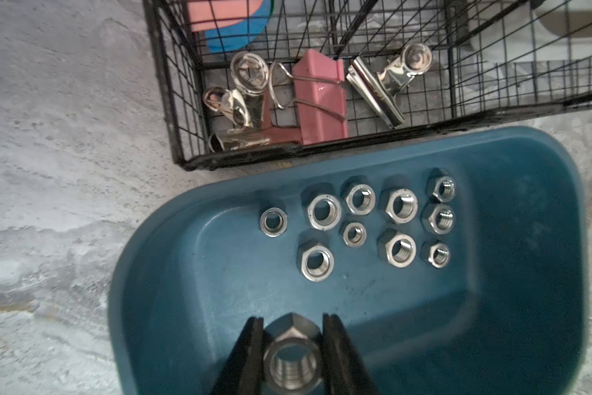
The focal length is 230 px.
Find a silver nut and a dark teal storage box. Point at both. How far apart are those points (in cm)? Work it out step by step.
Silver nut: pixel (397, 248), depth ≈ 17.4 cm
Dark teal storage box: pixel (477, 326), depth ≈ 18.5 cm
Difference across the image ≈ 9.2 cm
Depth difference = 18.5 - 17.4 = 1.1 cm
Distance = √(difference across the image² + depth difference²) = √(9.2² + 1.1²) = 9.3 cm
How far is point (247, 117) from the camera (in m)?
0.128
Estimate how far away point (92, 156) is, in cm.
14.1
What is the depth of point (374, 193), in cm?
16.3
